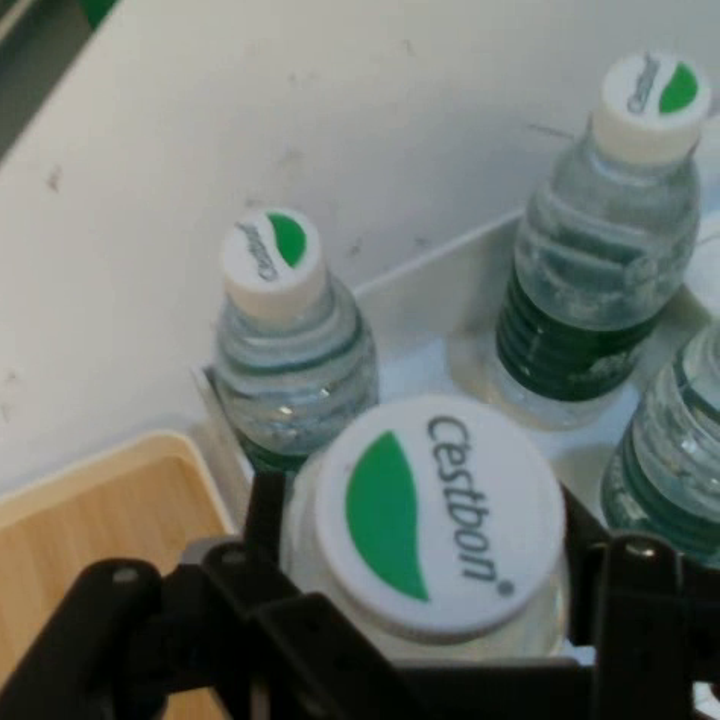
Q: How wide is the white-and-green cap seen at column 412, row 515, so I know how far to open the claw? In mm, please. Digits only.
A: 40
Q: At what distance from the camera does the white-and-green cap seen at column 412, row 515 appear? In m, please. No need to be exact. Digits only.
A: 0.15
